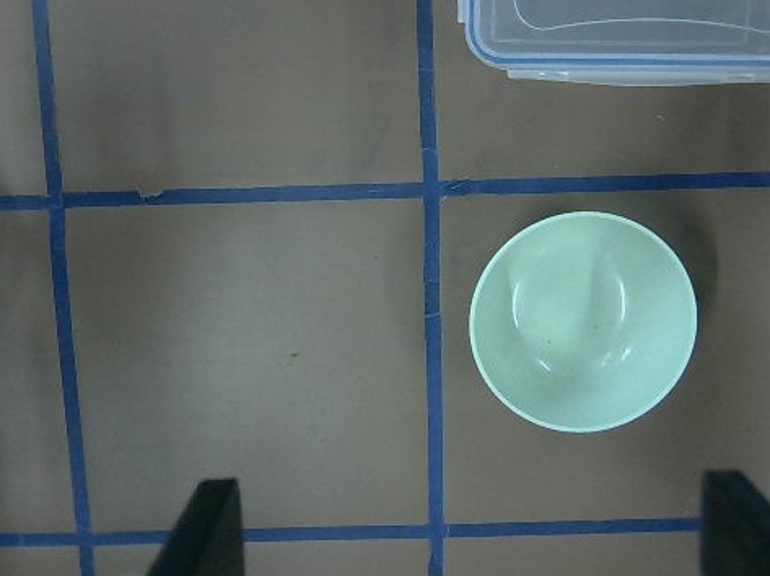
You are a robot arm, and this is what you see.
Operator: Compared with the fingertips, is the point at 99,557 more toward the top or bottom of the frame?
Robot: bottom
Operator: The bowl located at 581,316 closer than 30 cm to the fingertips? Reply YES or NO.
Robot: NO
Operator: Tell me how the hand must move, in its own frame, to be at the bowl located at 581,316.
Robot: right 10.1 cm, down 3.8 cm, forward 33.8 cm
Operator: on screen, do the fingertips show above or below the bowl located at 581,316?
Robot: below
